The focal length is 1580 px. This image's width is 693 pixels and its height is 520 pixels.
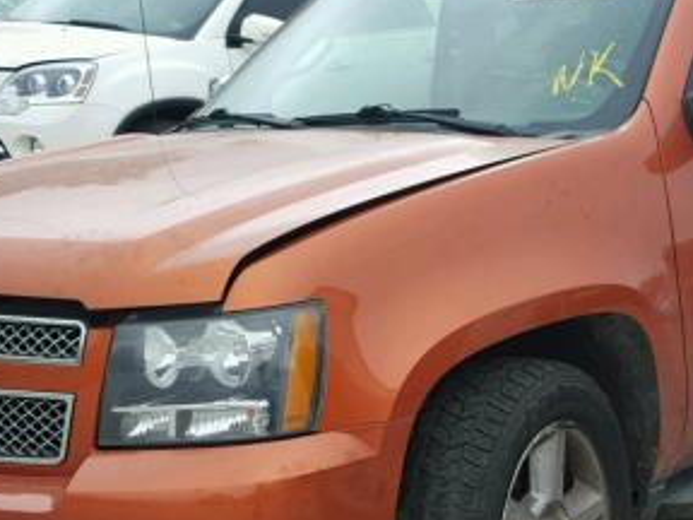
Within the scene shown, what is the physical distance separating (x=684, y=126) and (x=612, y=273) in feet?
1.67

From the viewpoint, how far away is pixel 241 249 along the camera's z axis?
3.08 m

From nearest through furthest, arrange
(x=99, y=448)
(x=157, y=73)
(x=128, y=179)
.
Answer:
(x=99, y=448) < (x=128, y=179) < (x=157, y=73)

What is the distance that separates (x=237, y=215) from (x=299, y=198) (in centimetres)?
14

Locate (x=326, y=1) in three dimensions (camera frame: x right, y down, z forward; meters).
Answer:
(-0.06, -0.80, 5.02)

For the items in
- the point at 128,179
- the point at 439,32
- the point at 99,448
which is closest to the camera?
the point at 99,448

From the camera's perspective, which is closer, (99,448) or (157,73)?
(99,448)

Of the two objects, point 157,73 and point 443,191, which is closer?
point 443,191

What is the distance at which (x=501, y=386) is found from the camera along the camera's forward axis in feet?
10.9

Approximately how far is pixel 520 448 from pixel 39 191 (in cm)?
125

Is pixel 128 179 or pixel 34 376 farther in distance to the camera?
pixel 128 179

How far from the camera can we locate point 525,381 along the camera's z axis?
3339 mm

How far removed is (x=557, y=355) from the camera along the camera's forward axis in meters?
3.64

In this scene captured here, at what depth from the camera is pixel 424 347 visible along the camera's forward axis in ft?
10.2

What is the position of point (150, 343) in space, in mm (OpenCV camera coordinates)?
(-371, 159, 3061)

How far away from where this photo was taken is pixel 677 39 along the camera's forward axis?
3.92 m

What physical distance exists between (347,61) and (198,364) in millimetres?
1731

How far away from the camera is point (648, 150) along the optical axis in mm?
3706

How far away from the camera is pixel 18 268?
3.18 meters

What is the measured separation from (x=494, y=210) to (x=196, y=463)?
85 centimetres

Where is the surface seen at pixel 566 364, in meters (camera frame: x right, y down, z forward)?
(0.49, 0.23, 3.52)

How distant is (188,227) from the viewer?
3194 millimetres

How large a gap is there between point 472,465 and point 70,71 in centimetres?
612
